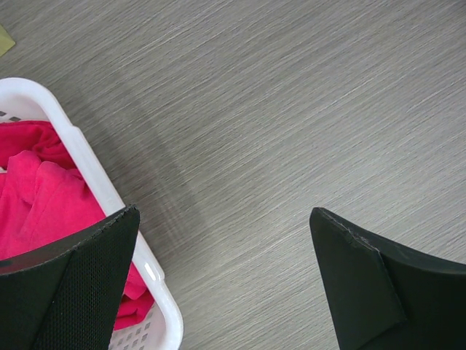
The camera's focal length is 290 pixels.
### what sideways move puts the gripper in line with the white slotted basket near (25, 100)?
left: 16.5 centimetres

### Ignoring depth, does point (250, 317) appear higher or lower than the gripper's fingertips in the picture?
lower

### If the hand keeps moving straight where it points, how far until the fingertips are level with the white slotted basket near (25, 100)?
11.4 centimetres

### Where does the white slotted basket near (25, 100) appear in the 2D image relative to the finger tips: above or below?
above

